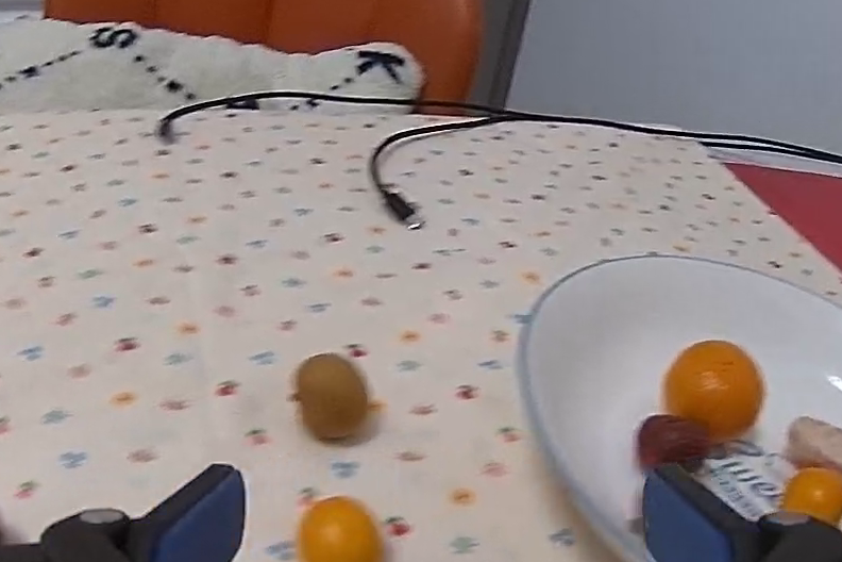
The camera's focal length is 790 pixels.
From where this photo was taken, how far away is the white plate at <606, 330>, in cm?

30.5cm

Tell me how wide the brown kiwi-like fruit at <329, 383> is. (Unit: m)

0.023m

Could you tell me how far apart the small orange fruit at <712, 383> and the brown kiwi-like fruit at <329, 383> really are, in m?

0.134m

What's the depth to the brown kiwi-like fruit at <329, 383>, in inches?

9.9in

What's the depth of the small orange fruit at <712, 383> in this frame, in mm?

270mm

